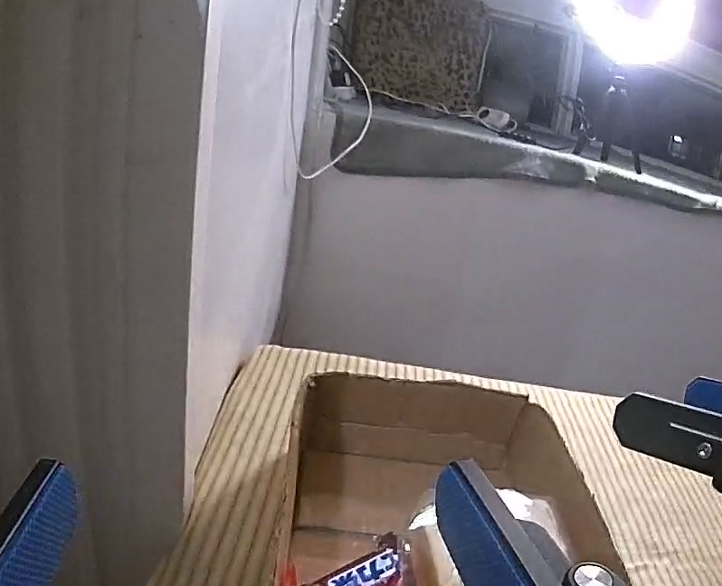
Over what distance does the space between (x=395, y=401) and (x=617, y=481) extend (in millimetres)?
201

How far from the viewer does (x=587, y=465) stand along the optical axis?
1.342 ft

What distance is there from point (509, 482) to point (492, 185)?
0.587 meters

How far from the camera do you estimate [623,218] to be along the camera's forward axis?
0.878m

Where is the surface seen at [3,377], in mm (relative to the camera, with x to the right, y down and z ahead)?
(-192, 45, 254)

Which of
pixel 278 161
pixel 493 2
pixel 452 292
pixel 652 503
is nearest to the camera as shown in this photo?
pixel 652 503

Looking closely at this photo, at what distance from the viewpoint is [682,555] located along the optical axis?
0.321 meters

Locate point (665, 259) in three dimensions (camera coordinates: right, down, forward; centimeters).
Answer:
(55.8, -6.4, 90.4)

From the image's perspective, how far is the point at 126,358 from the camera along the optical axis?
0.247m

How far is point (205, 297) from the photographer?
11.13 inches

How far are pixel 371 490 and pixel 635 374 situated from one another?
837 mm

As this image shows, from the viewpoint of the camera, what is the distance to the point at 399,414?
0.374 m

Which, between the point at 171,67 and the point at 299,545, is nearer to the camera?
the point at 171,67

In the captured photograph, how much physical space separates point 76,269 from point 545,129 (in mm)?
1504

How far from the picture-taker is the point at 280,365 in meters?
0.473

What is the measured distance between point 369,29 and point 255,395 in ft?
4.079

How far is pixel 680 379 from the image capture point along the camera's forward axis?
0.991 metres

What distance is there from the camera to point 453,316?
3.087ft

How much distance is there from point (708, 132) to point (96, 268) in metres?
1.919

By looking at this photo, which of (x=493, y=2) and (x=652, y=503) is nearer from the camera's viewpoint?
(x=652, y=503)

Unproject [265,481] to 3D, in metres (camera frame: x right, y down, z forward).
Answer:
(-0.058, 0.120, 0.338)

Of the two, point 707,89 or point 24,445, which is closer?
point 24,445

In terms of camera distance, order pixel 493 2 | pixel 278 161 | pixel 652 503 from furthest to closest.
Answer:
pixel 493 2
pixel 278 161
pixel 652 503
